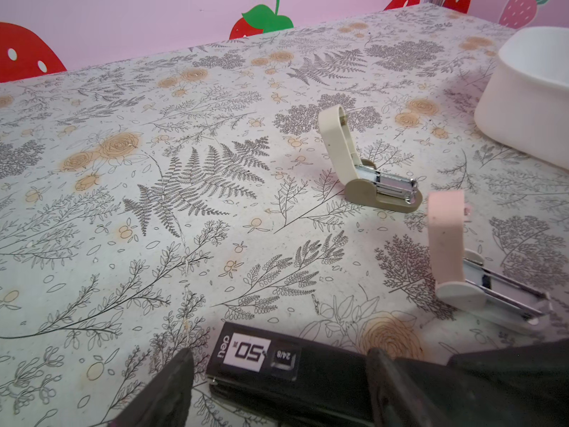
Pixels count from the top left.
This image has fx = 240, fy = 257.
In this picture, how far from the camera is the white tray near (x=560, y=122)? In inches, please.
8.5 in
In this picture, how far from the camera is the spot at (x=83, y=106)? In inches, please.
12.6 in
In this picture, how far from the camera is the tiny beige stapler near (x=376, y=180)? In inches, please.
8.1 in
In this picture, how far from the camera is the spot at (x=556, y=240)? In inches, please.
7.5 in
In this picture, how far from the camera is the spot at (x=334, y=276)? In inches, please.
6.7 in
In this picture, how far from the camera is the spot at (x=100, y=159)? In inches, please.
10.0 in
